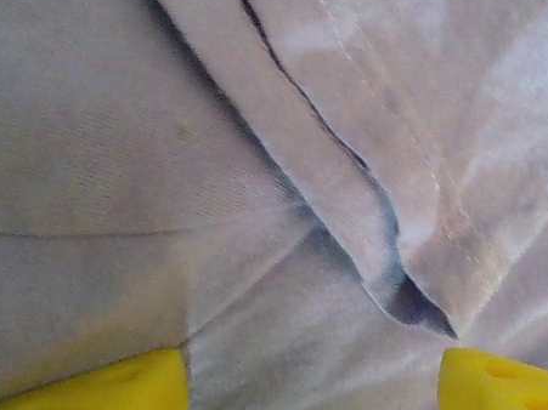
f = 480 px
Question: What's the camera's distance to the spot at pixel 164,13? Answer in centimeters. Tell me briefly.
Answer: The depth of the spot at pixel 164,13 is 8.6 cm.

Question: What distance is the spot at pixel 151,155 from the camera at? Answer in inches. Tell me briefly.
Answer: The spot at pixel 151,155 sits 3.3 in from the camera.

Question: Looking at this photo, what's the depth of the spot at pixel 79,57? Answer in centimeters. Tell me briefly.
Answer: The spot at pixel 79,57 is at a depth of 8.0 cm.

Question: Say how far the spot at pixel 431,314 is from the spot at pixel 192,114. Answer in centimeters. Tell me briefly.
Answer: Going straight from the spot at pixel 431,314 to the spot at pixel 192,114 covers 7.6 cm.

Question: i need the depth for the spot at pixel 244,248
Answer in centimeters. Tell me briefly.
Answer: From the lens, the spot at pixel 244,248 is about 9.7 cm away.

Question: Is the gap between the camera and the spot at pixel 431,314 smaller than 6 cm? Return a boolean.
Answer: False

